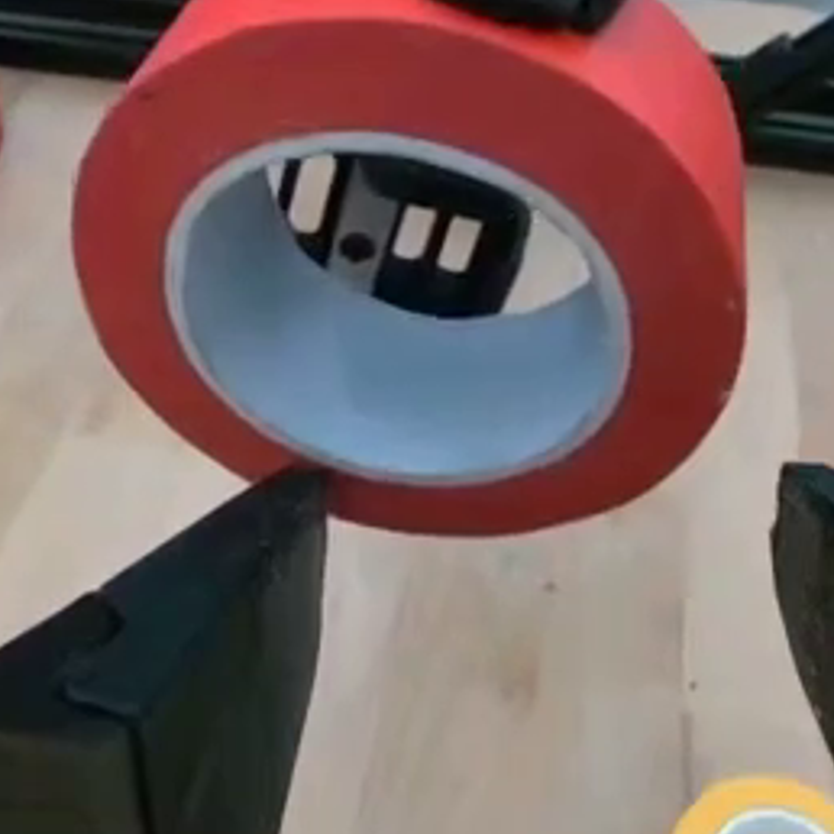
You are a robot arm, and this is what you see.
**Check whether the width of the red tape roll is under 3cm. Answer yes or no.**
No.

